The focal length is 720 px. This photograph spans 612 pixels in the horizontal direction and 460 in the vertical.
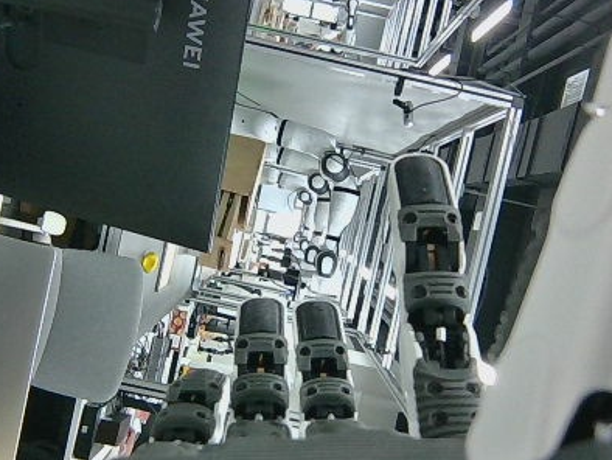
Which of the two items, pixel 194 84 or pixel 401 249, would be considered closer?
pixel 401 249

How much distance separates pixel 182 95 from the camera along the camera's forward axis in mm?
774

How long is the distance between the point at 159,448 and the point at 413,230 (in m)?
0.091

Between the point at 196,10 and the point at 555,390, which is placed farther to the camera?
the point at 196,10

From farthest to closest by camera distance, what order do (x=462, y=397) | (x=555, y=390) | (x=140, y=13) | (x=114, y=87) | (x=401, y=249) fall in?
(x=114, y=87) > (x=140, y=13) > (x=401, y=249) > (x=462, y=397) > (x=555, y=390)

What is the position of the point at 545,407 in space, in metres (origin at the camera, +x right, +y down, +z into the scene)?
(0.030, 0.022, 0.089)

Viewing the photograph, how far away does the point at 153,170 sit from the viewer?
32.11 inches

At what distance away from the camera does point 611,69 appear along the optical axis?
0.096 m

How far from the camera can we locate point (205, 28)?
0.746 m

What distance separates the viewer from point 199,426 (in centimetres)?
19.2

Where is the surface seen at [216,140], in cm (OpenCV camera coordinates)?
(-9.8, -9.8, 78.9)

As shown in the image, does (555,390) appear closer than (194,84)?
Yes

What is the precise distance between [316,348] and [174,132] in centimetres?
58.2

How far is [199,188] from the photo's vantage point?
0.816m

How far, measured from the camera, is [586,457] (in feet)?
0.270

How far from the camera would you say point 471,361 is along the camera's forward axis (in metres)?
0.191

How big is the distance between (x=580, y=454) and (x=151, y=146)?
2.488 ft

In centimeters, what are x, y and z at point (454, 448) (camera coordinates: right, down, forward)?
(2.4, 3.6, 11.8)

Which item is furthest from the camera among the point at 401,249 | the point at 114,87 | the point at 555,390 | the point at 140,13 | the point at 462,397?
the point at 114,87

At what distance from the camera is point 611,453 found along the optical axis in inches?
3.23

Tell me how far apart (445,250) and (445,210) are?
0.012 meters

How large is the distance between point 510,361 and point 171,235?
77.7 cm

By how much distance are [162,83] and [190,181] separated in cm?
11.2
